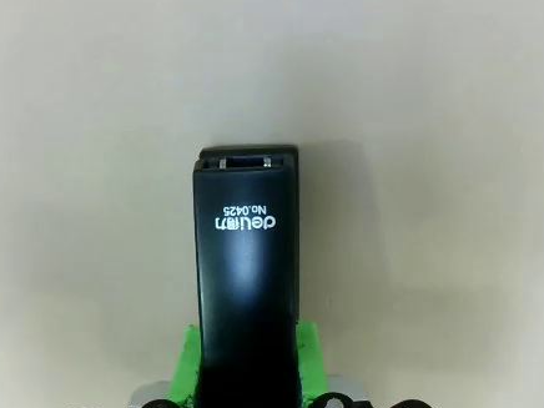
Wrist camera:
The straight-line distance between the stapler at (246, 296) and the surface at (276, 197) is 28 mm.
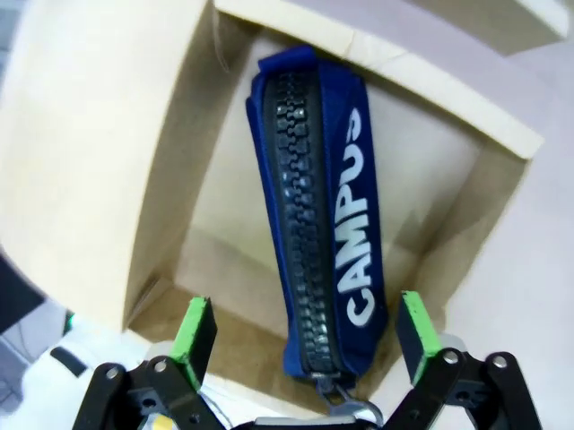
The straight-line distance between the navy pouch at (314, 206) and the surface at (86, 253) is 163 mm.
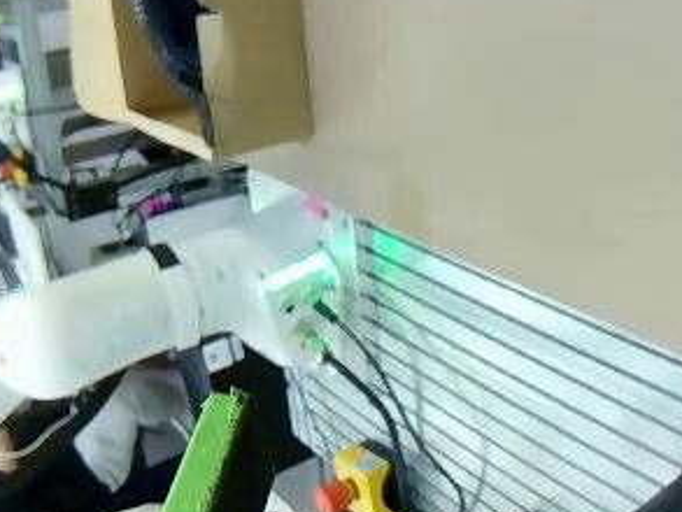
The straight-line distance between the surface at (599, 131) and the surface at (187, 192) is 2603 mm.
